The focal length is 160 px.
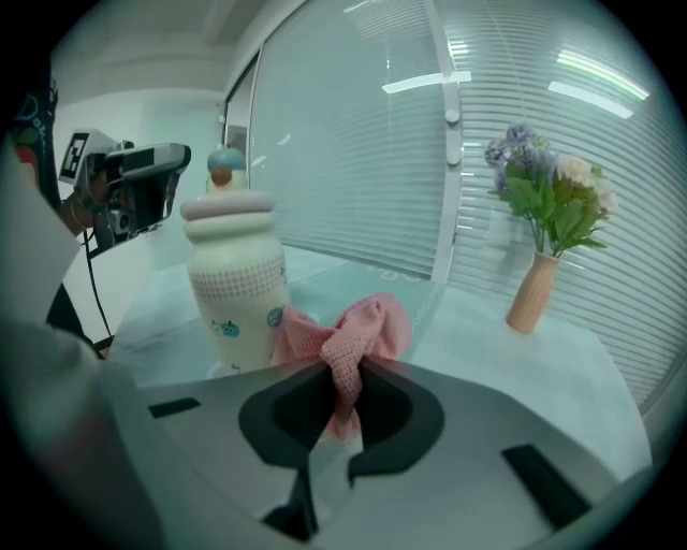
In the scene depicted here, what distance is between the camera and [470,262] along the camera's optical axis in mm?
320

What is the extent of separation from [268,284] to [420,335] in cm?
20.2

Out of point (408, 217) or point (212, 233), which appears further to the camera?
point (408, 217)

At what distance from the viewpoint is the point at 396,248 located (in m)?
0.436

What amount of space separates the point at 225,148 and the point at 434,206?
39.9 cm

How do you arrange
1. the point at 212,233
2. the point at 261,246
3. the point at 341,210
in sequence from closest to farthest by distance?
the point at 212,233, the point at 261,246, the point at 341,210

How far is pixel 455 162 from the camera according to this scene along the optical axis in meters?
0.261

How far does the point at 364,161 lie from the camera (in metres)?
0.416

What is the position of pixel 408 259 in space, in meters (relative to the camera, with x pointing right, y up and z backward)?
(0.172, 0.040, -0.423)

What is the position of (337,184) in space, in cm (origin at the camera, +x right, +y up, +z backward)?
(-2.5, 29.9, -49.7)

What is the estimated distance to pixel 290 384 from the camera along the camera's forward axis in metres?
0.063

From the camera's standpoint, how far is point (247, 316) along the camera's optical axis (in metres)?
0.094

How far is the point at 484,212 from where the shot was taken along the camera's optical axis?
0.882 ft

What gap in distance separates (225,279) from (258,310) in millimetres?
29

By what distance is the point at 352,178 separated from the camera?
1.502 ft

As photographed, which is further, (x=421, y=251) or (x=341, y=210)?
(x=341, y=210)

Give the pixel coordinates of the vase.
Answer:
(531,294)

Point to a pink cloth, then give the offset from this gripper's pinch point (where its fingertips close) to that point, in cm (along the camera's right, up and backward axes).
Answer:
[347, 337], offset (0.8, 1.4, 1.2)

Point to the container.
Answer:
(234, 283)

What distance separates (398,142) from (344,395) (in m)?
0.504
